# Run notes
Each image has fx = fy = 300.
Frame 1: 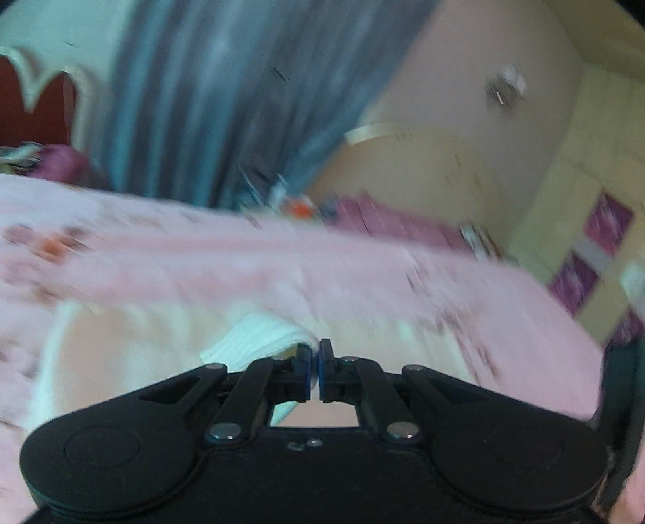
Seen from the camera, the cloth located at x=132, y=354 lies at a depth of 204 mm.
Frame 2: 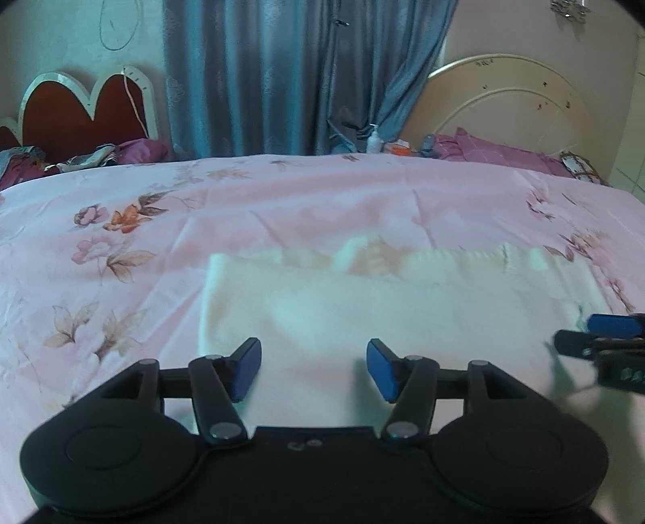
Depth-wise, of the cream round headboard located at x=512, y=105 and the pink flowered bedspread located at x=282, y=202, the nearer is the pink flowered bedspread.
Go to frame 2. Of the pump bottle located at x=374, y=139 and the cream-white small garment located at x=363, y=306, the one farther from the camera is the pump bottle.
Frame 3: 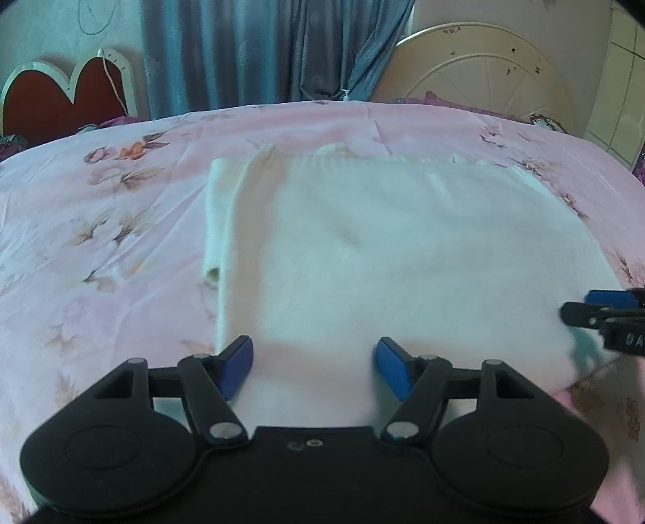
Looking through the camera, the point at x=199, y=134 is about 342 mm away.
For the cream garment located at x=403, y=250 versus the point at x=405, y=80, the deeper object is the point at x=405, y=80.
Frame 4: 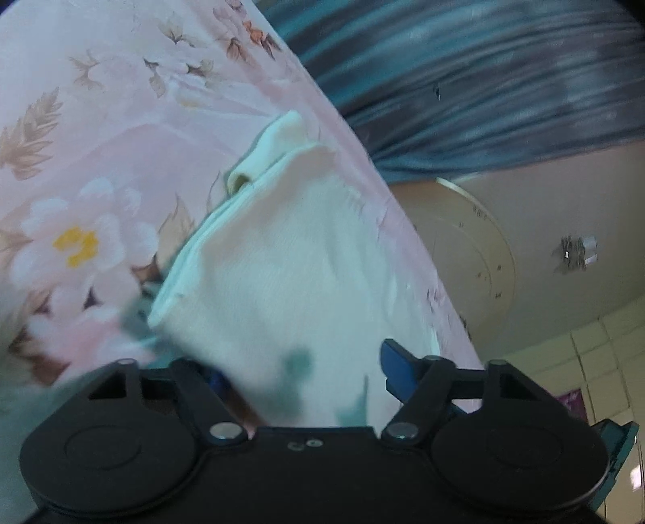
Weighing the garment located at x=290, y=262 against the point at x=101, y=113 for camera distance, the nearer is the point at x=101, y=113.
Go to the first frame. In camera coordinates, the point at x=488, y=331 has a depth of 450 mm.
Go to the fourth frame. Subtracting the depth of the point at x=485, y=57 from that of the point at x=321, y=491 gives -965 mm.
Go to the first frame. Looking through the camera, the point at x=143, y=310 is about 244 mm away.
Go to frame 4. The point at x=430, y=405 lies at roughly 72 mm from the camera.
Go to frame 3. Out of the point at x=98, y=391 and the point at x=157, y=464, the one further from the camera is the point at x=98, y=391.
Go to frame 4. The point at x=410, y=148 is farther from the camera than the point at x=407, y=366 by 1361 mm.
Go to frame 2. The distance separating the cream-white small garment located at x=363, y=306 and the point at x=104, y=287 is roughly 217 mm.
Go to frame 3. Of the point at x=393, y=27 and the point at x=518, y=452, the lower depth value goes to the point at x=518, y=452.
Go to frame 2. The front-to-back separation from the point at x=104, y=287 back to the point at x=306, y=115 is 1057 mm.
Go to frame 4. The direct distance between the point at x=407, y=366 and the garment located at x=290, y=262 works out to 108 mm.
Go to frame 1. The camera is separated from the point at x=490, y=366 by 375 mm.
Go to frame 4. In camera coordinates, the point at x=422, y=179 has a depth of 1564 mm.
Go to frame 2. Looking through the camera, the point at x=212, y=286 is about 216 mm away.
